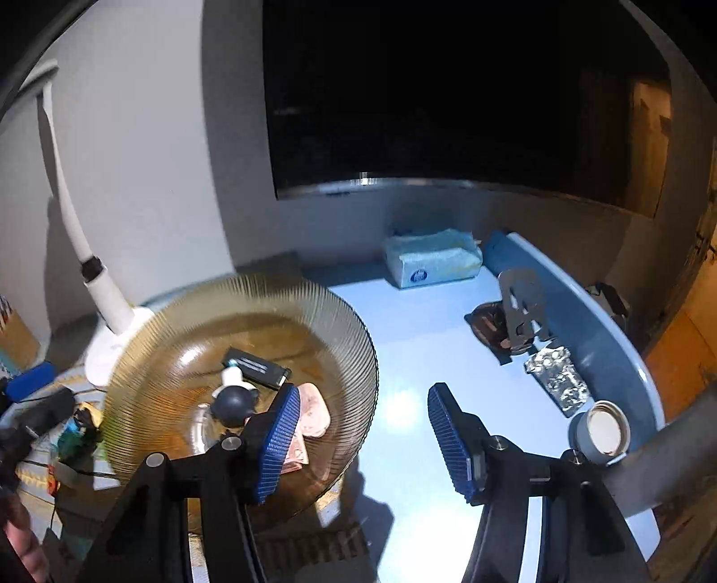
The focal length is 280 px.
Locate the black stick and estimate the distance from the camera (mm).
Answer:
[256, 367], 278 mm

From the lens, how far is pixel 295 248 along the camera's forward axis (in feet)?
1.344

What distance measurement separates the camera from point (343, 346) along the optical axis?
0.281m

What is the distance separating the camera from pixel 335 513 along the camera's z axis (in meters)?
0.186

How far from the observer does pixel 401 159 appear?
25.3cm

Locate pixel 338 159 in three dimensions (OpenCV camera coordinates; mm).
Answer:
(-22, -153, 240)

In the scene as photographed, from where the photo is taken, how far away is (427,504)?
192 mm

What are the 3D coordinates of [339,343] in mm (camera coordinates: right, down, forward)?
(-23, 29, 287)

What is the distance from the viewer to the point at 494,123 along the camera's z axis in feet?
0.776

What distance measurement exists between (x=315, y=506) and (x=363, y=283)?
0.313 m

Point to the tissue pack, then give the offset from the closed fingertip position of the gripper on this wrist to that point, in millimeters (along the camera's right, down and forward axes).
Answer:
(433, 258), offset (103, -119, 257)

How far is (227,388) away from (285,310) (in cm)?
12.2

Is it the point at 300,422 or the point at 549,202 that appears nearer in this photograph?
the point at 300,422

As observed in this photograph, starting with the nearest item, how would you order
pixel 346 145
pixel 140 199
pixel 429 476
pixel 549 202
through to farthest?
1. pixel 429 476
2. pixel 346 145
3. pixel 140 199
4. pixel 549 202

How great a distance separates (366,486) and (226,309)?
0.252 metres

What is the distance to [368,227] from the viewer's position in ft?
1.380

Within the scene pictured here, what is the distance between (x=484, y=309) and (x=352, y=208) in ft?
0.795

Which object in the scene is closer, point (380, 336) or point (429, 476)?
point (429, 476)

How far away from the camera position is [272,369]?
278 millimetres

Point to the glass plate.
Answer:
(179, 314)
